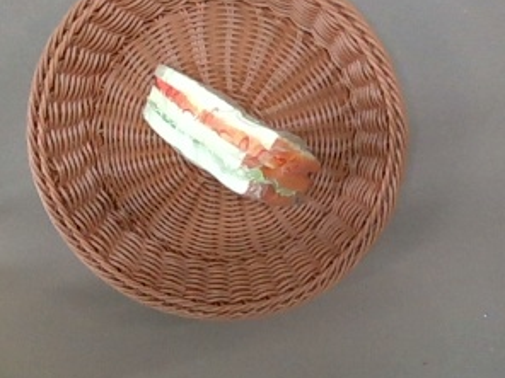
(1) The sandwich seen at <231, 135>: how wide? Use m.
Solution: about 0.050 meters
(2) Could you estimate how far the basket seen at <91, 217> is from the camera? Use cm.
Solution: about 54.8 centimeters
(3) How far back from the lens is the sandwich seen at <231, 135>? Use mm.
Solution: about 455 millimeters
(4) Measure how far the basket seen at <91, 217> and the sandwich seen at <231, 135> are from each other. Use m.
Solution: about 0.166 meters
